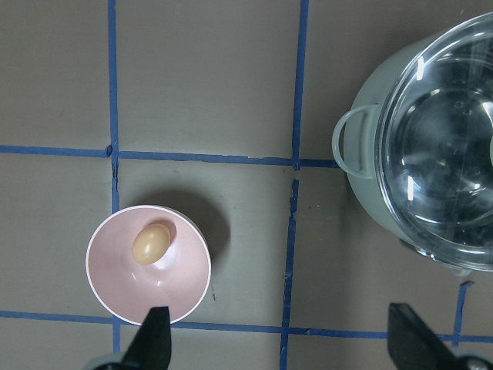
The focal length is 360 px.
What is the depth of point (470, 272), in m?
0.486
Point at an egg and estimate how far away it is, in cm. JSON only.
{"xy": [151, 242], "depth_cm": 44.8}
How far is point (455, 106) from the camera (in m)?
0.416
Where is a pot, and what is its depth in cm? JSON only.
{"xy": [362, 180], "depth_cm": 38.7}
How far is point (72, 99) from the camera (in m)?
0.464
